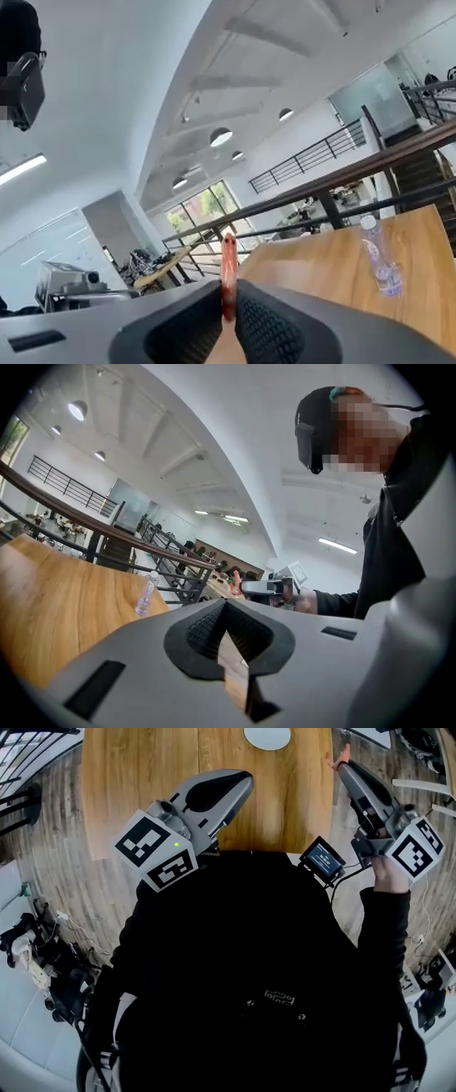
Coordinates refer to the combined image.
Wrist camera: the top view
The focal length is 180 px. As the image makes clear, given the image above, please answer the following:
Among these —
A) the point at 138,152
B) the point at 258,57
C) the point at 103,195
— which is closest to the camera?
the point at 138,152

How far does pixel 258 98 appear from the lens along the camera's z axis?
15.692 ft

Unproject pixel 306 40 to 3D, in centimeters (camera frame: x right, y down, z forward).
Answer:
(179.9, -333.7, 348.1)

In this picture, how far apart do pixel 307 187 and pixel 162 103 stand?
114.7 centimetres

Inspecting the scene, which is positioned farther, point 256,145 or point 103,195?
point 256,145

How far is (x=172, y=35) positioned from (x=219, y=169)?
550.1 cm

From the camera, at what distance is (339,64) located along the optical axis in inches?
157.39

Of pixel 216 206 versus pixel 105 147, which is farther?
pixel 216 206

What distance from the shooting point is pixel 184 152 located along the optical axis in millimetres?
5089

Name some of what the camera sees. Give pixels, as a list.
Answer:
- clear plastic bottle (380, 255)
- orange-red shrimp (228, 267)

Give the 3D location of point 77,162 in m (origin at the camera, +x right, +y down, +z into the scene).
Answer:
(-2.471, -0.367, 2.500)

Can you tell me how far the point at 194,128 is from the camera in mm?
4235

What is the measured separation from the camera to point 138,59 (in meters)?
1.330

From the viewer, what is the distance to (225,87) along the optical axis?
3.651 meters

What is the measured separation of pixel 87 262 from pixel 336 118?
6555mm

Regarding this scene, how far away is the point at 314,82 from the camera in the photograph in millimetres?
4662

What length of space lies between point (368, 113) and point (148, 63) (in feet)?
16.208

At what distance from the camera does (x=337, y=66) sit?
403.3cm
